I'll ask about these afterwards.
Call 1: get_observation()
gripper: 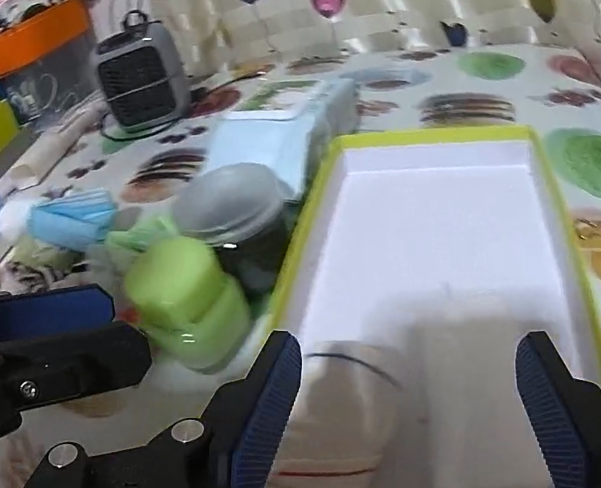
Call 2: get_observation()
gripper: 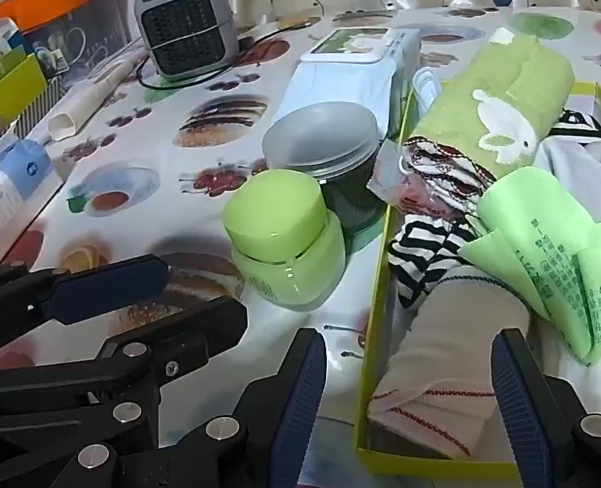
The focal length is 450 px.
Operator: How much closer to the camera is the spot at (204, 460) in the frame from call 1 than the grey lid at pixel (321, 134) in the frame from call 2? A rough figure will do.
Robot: 0.18 m
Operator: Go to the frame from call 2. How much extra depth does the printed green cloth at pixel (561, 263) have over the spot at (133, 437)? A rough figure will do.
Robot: 0.07 m
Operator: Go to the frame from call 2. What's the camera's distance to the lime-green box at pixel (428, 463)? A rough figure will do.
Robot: 0.14 m
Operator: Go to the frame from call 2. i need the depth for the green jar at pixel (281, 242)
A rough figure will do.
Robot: 0.21 m
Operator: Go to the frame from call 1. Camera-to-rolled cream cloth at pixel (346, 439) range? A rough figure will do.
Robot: 0.15 m
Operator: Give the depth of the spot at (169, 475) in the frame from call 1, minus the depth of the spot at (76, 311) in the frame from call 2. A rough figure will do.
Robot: -0.09 m
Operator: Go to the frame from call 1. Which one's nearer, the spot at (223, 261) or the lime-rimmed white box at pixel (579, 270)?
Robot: the lime-rimmed white box at pixel (579, 270)
